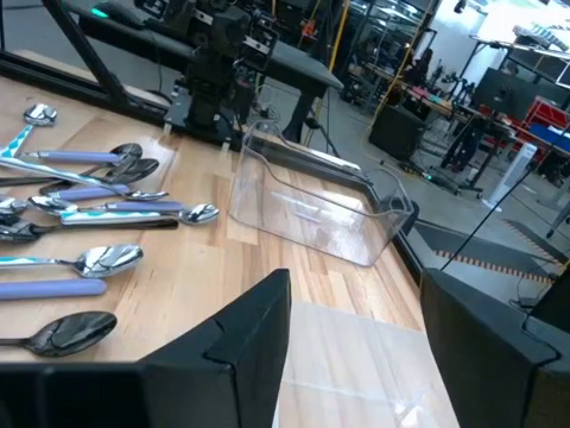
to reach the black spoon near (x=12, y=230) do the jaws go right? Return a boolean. false
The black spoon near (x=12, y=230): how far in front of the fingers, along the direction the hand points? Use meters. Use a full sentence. The black spoon near (x=12, y=230) lies ahead of the gripper tips, along the gripper axis, by 0.219m.
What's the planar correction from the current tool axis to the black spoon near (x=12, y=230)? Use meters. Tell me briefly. You'd move 0.292m left and 0.076m down.
